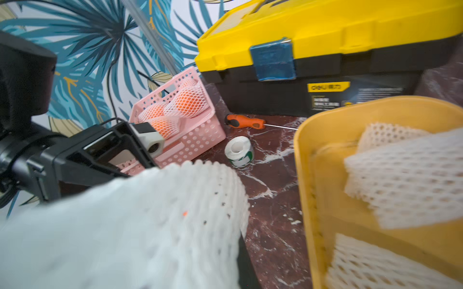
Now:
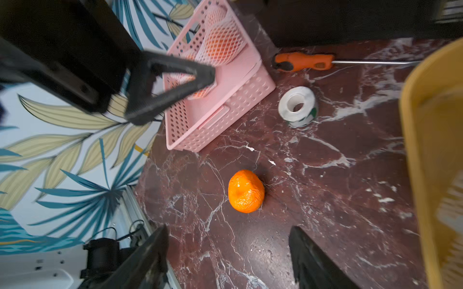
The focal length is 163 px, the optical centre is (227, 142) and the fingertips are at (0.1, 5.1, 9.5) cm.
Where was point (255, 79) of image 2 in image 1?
[209, 125]
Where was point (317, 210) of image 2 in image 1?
[247, 237]
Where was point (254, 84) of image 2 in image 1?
[208, 129]
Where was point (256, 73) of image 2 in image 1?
[210, 119]
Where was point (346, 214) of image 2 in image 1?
[269, 238]
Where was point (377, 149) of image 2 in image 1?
[290, 183]
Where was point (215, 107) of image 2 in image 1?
[172, 141]
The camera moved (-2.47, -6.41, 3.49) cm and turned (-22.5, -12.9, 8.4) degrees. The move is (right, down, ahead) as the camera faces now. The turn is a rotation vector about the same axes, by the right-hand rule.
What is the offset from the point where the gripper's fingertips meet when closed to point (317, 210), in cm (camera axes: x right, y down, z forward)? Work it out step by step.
In image 1: (247, 237)
Lens distortion: small
Corrected for the turn = (247, 237) rotated by (22.5, 12.9, -8.4) degrees = (290, 161)
Disparity in y = 161 - 210 = -49 px
Pixels from centre = 161 - 142 = 19 px
Depth = (focal length * move down - pixels from centre * move ahead) / disparity = (163 * (-6.41) - 19 * 3.49) / (-49) = (-1044.83 - 66.31) / (-49) = -1111.14 / (-49) = 22.7 cm
Right of the camera ≈ 12.5 cm
Down from the camera ≈ 8.9 cm
Offset = (right, down, depth) - fingertips = (12.5, 8.9, 22.7) - (0.1, 5.1, 9.5) = (12.4, 3.8, 13.2) cm
Between the fingers? no
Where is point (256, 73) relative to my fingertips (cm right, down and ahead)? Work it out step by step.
In image 1: (210, 119)
Lens distortion: small
Corrected for the turn = (210, 119) rotated by (22.5, 12.9, -8.4) degrees = (239, 46)
Disparity in y = 46 - 73 = -27 px
Pixels from centre = 46 - 142 = -96 px
Depth = (focal length * move down - pixels from centre * move ahead) / disparity = (163 * (-6.41) - (-96) * 3.49) / (-27) = (-1044.83 - (-335.04)) / (-27) = -709.79 / (-27) = 26.3 cm
Right of the camera ≈ 4.7 cm
Down from the camera ≈ -10.5 cm
Offset = (right, down, depth) - fingertips = (4.7, -10.5, 26.3) - (0.1, 5.1, 9.5) = (4.6, -15.6, 16.8) cm
Between the fingers? no
